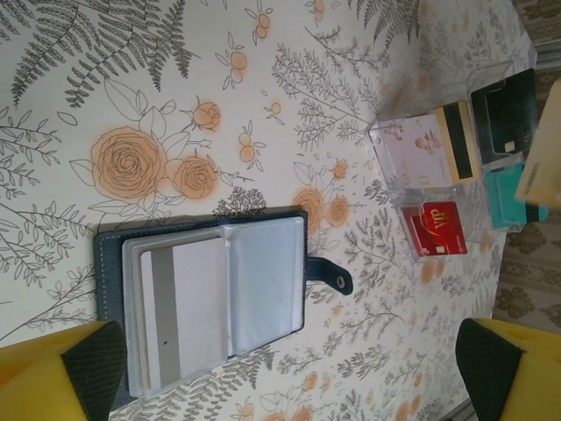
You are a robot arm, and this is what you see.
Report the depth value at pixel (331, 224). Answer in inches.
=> 12.3
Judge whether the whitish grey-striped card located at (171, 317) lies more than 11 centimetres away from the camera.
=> yes
